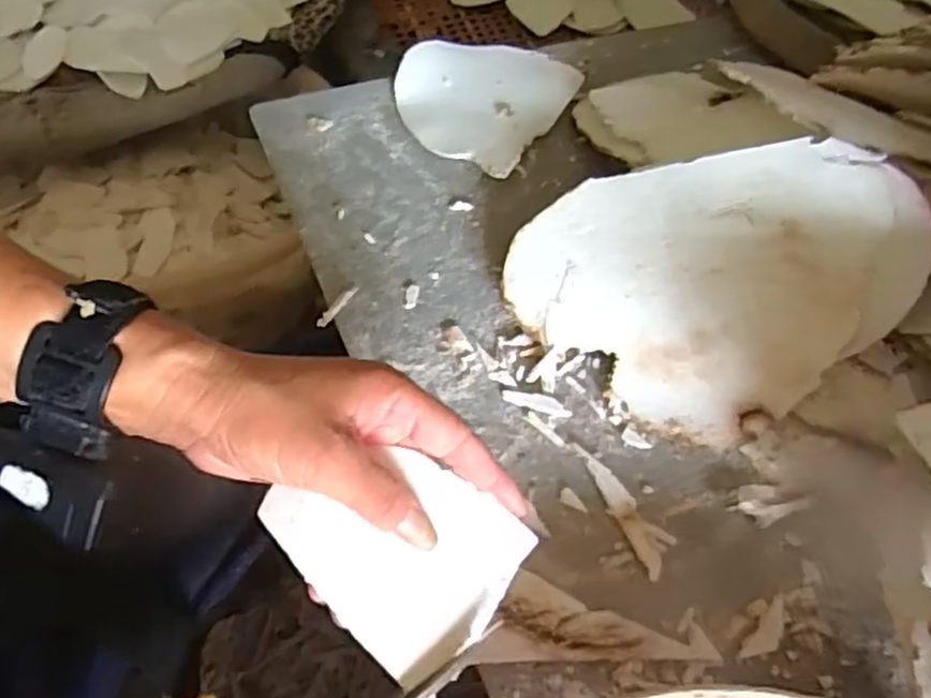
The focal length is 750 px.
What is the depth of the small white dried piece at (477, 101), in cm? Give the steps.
Opposite edges: (397, 68), (551, 129)
True span ≈ 12.9 cm
Span in pixels = √((551 - 397)² + (129 - 68)²) = 166 px
Distance from the camera = focal length · true span / span in pixels = 750 · 12.9 / 166 = 58.3 cm
